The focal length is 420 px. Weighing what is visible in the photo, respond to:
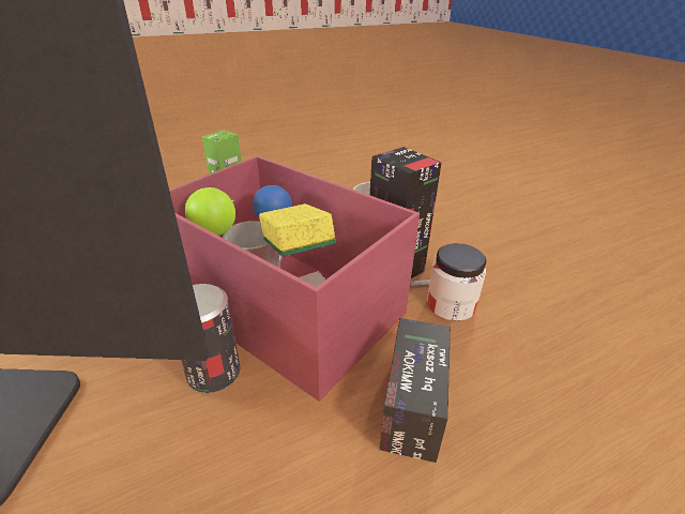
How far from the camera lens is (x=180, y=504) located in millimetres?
406

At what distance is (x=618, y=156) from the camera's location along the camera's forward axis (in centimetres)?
116.3

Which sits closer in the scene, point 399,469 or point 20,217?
point 20,217

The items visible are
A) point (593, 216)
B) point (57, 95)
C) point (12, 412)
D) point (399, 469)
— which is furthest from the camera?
point (593, 216)

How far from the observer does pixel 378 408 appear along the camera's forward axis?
49.7 centimetres

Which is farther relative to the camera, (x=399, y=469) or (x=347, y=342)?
(x=347, y=342)

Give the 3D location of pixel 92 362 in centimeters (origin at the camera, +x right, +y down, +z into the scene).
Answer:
(-32.4, 13.7, 54.7)

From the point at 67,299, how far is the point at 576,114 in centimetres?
164.8

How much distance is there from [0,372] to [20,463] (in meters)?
0.149

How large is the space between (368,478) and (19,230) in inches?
14.83

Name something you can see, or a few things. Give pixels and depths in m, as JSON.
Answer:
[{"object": "box", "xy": [417, 391], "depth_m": 0.423}, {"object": "ball", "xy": [271, 199], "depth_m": 0.595}, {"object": "sponge", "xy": [298, 229], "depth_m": 0.492}, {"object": "jar", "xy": [456, 282], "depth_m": 0.575}]

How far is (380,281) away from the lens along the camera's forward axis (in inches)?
20.32

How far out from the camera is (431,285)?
614 millimetres

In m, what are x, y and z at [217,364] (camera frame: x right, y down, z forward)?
(-0.143, 0.124, 0.485)

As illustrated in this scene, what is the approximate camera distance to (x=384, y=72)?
6.584ft

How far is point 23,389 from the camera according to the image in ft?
1.639

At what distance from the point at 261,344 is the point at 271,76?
1663mm

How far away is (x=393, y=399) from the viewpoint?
0.415 meters
